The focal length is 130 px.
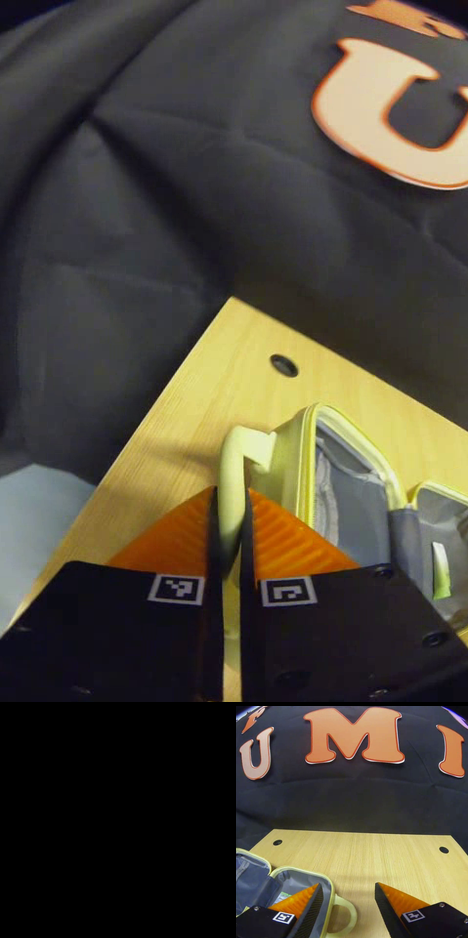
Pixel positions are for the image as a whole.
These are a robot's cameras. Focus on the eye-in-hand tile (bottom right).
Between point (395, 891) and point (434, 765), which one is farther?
point (434, 765)

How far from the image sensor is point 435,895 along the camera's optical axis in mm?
266

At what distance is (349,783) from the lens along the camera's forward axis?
449 mm

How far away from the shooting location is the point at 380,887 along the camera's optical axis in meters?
0.124

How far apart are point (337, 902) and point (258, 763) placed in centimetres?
69.1

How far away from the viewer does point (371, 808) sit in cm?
51.4

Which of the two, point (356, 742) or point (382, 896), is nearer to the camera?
point (382, 896)

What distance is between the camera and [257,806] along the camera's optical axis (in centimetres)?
54.4

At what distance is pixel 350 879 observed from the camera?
1.210 ft

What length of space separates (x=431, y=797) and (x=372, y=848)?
1.173 ft

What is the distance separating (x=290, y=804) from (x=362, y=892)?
1.673 feet

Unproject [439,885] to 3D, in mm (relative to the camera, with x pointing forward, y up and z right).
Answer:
(300, -243, 319)

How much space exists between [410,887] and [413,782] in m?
0.424

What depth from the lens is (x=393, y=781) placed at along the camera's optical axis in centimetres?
42.4

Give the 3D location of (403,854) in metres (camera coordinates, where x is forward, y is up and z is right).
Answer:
(0.470, -0.147, 0.215)

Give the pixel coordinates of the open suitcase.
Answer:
(244, 879)

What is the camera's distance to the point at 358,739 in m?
0.332

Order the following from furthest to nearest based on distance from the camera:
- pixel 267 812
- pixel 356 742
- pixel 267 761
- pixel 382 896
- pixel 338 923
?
pixel 267 812, pixel 267 761, pixel 356 742, pixel 338 923, pixel 382 896
